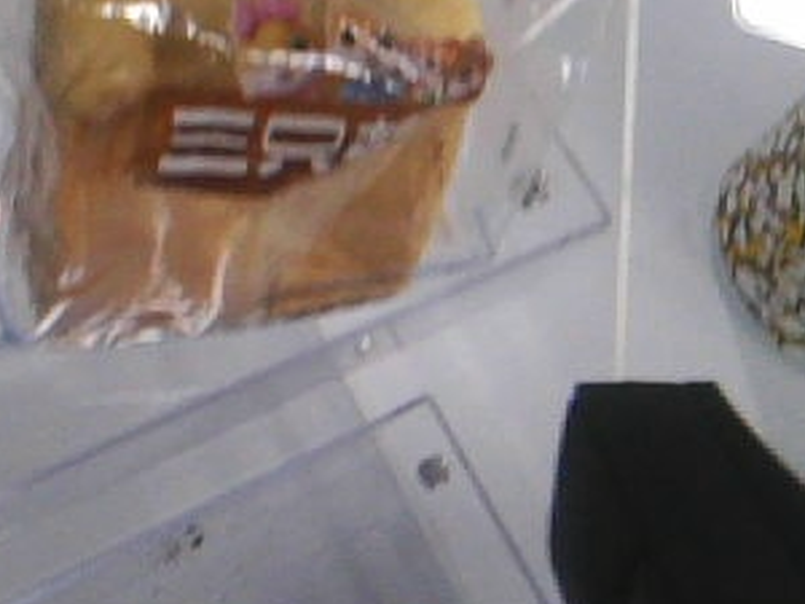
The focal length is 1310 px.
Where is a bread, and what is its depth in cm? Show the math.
Location: (146, 250)
Opposite edges: (36, 115), (462, 115)
Size in pixels = 462 - 36 = 426 px
True size ≈ 7.1 cm
Distance = focal length × true size / size in pixels = 1310 × 7.1 / 426 = 21.8 cm
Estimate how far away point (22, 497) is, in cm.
33.4
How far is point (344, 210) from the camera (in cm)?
23.0
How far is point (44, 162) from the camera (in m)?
0.204
